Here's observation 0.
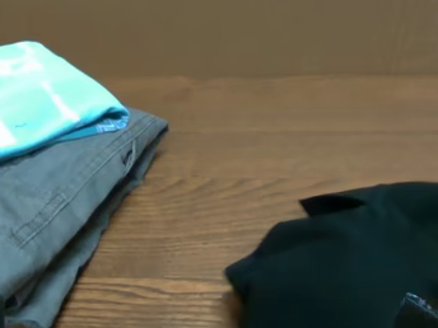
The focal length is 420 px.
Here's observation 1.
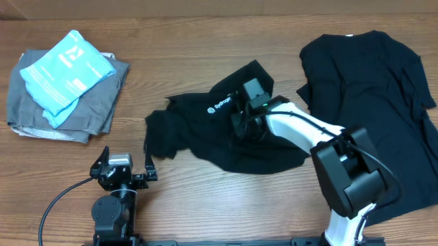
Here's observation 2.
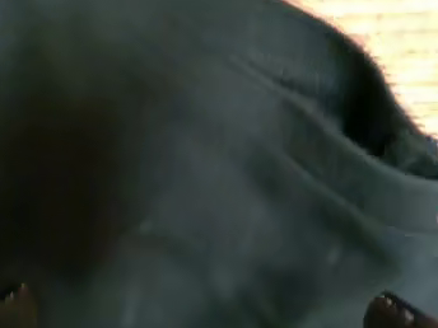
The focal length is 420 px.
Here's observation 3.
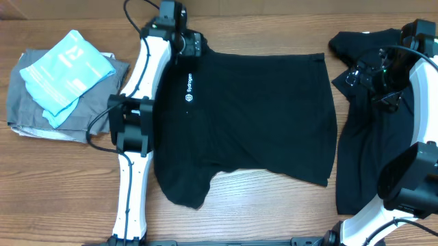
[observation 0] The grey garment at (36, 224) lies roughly 196 mm from the fingertips.
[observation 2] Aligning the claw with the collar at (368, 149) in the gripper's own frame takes 57 mm right and 14 mm up.
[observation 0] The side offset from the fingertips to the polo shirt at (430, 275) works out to 147 mm right.
